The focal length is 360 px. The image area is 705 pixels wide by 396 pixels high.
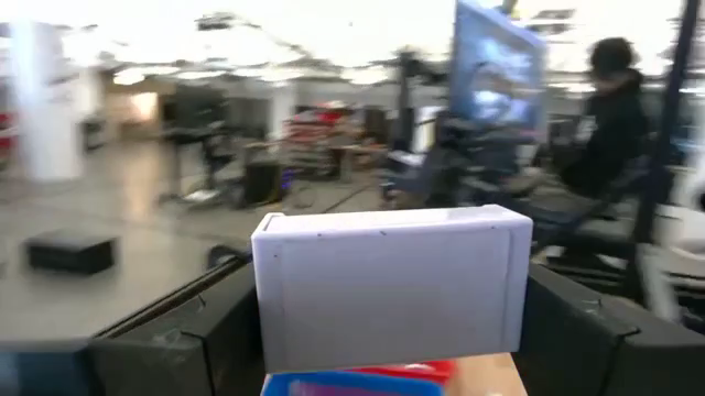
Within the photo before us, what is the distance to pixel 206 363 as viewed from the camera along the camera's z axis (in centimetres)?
6.8

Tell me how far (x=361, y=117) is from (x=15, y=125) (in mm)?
4278

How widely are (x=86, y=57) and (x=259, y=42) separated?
226.0 cm

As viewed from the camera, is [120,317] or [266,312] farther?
[120,317]

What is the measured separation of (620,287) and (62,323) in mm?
2417

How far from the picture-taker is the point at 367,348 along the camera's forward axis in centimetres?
8.3

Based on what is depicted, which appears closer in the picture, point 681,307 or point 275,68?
point 681,307

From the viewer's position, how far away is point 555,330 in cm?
8.2

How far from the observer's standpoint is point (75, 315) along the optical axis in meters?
1.934

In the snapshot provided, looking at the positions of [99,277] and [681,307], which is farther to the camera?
[99,277]

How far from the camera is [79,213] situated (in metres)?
3.698

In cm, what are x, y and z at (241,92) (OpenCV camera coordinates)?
(-157.1, -149.6, 490.4)

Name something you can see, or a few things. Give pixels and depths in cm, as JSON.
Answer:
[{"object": "small white rectangular block", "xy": [392, 283], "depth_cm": 7.9}]

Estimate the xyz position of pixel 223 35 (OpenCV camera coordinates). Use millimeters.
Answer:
(-1769, -2210, 4724)

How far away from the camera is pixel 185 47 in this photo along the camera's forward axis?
186.27 inches

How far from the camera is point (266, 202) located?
443.4cm

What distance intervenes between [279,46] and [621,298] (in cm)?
495.9

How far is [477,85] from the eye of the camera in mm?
1085
